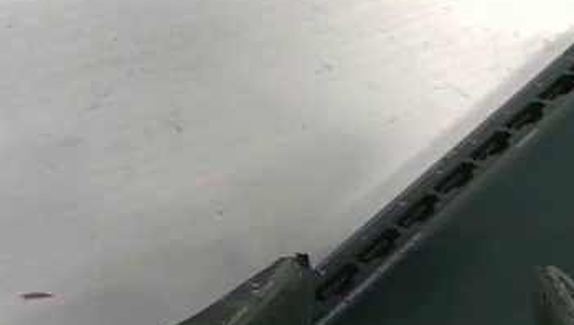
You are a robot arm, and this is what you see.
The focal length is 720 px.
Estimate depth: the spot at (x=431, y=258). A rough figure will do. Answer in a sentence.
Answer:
Seen from the camera, the spot at (x=431, y=258) lies at a depth of 18 cm.
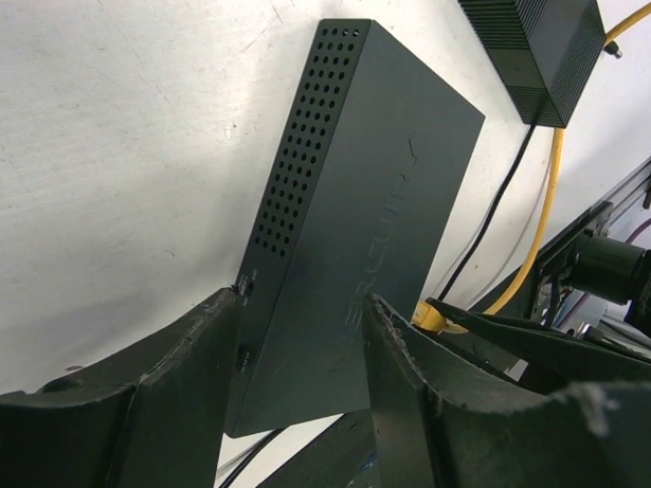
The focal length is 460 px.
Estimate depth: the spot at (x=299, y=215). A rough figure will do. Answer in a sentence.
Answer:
Seen from the camera, the spot at (x=299, y=215) lies at a depth of 16 cm.
